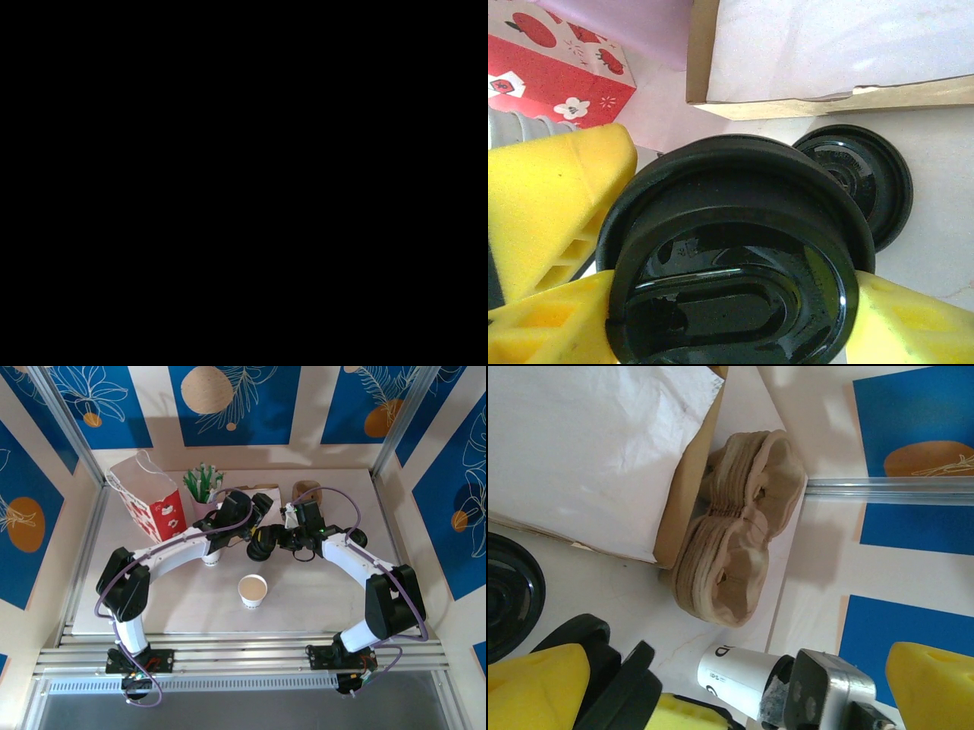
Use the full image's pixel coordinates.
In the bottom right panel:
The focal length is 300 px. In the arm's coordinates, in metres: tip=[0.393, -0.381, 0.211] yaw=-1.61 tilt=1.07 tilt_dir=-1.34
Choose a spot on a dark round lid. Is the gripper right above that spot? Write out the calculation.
Dark round lid: at (507, 593)
Going straight down, the gripper lands at: (595, 614)
Gap right in the image ≈ 0.006 m (measured parallel to the ground, though from here the point appears left of the landing spot)
Gap up in the image ≈ -0.010 m (measured parallel to the ground, though from here the point appears above the landing spot)
Image right, in the arm's axes = (cos(yaw), sin(yaw)) = (cos(-1.61), sin(-1.61)) = (-0.039, -0.999)
Image up, in the arm's axes = (-sin(yaw), cos(yaw)) = (0.999, -0.039)
Move = gap right · image right + gap up · image up = 0.006 · (-0.039, -0.999) + (-0.010) · (0.999, -0.039) = (-0.010, -0.006) m
Target = tip + move = (0.393, -0.381) + (-0.010, -0.006) = (0.383, -0.387) m
Distance to move = √((-0.010)² + (-0.006)²) = 0.012 m
Lined up (within 0.02 m)? 0.012 < 0.02, so yes
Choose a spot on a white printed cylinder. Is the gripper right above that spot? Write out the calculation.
White printed cylinder: at (734, 673)
Going straight down, the gripper lands at: (595, 614)
Gap right in the image ≈ 0.210 m
Gap up in the image ≈ -0.175 m
Image right, in the arm's axes = (cos(yaw), sin(yaw)) = (cos(-1.61), sin(-1.61)) = (-0.039, -0.999)
Image up, in the arm's axes = (-sin(yaw), cos(yaw)) = (0.999, -0.039)
Move = gap right · image right + gap up · image up = 0.210 · (-0.039, -0.999) + (-0.175) · (0.999, -0.039) = (-0.183, -0.203) m
Target = tip + move = (0.393, -0.381) + (-0.183, -0.203) = (0.210, -0.584) m
Distance to move = √((-0.183)² + (-0.203)²) = 0.273 m
Lined up (within 0.02 m)? 0.273 ≥ 0.02, so no
